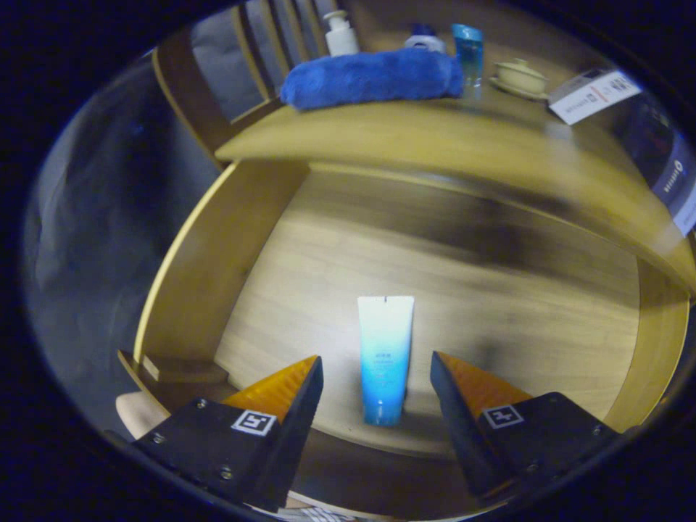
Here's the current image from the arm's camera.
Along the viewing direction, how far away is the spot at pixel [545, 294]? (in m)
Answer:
0.170 m.
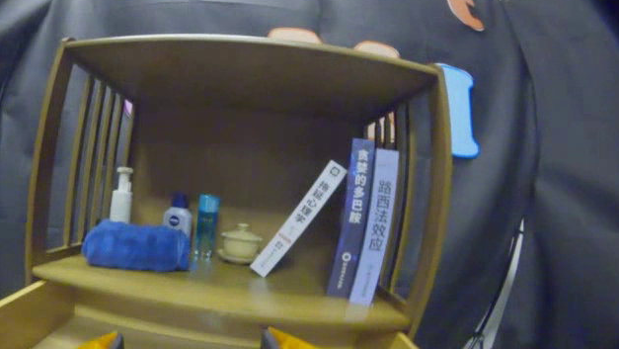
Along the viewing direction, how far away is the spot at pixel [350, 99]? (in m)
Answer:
0.606 m.
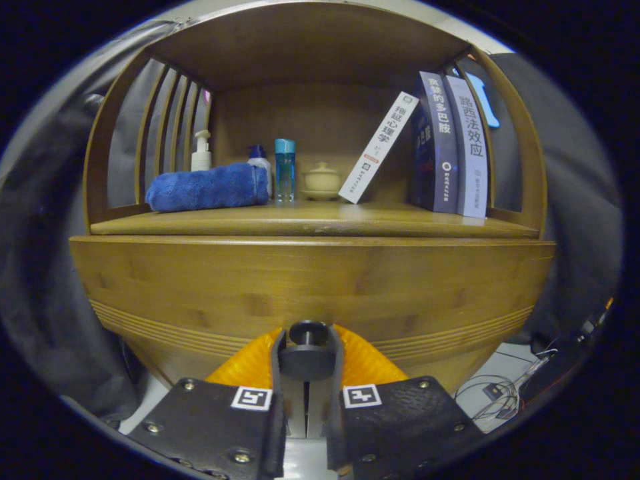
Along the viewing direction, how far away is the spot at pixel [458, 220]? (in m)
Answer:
0.188 m.
